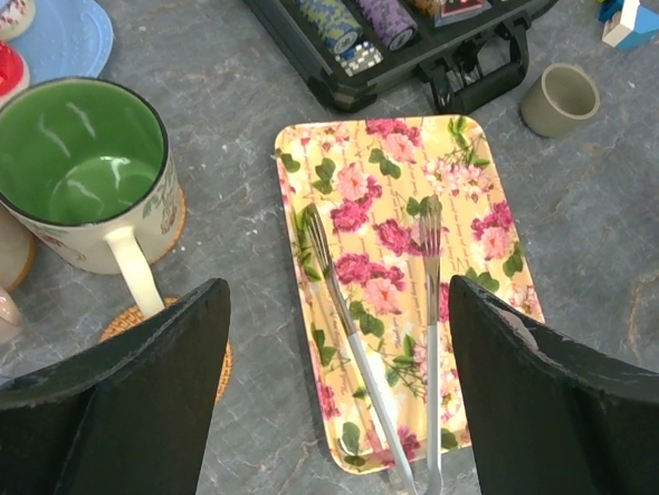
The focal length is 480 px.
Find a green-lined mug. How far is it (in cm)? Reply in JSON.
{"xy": [77, 165], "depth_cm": 37.3}
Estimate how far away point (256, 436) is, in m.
0.36
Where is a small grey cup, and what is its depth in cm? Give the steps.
Pixel: (561, 98)
Opposite edges: (532, 130), (587, 74)
Apparent span = sqrt((587 - 532)^2 + (130 - 74)^2) = 78 px
Actual span: about 7.8 cm
Depth = focal length * actual span / apparent span = 480 * 7.8 / 78 = 48.0 cm
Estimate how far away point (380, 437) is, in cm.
37.9
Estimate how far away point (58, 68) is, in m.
0.42
